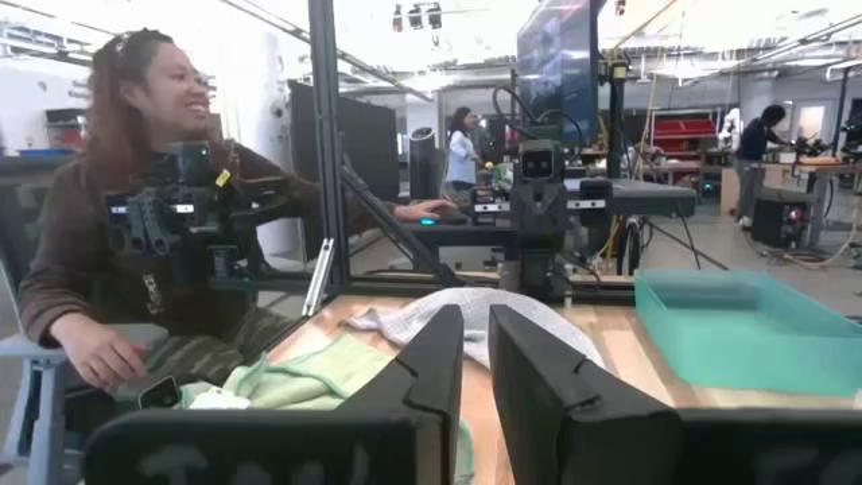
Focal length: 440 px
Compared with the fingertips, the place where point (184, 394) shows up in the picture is lower.
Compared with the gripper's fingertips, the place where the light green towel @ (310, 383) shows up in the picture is lower.
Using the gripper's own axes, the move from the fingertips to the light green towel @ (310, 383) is 15.2 cm to the left, 26.6 cm down and 31.2 cm forward.
